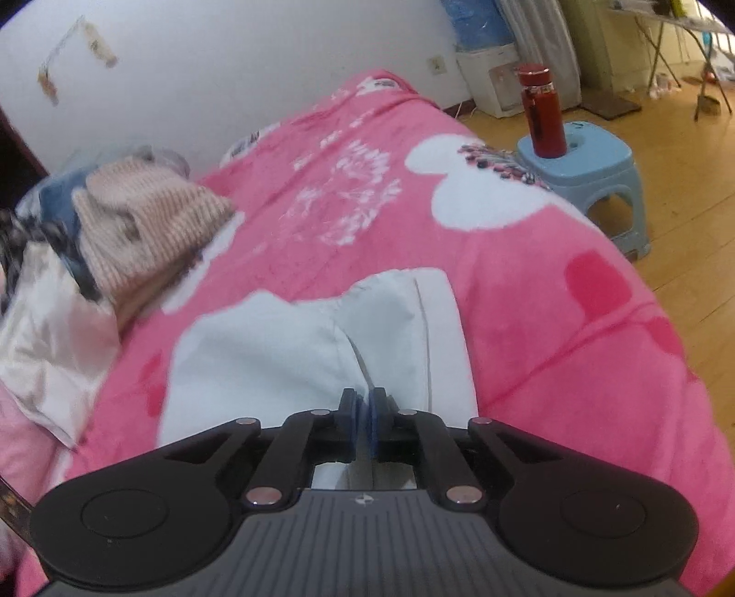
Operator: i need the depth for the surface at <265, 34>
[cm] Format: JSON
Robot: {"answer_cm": 117.6}
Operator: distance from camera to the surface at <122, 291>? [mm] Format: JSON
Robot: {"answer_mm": 413}
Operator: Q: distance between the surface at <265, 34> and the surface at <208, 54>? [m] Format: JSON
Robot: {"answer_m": 0.299}
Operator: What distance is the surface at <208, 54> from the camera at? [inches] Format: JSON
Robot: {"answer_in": 46.8}
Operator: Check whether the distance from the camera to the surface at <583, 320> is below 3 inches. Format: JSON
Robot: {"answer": false}
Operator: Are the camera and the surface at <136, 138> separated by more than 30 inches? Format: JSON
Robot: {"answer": true}
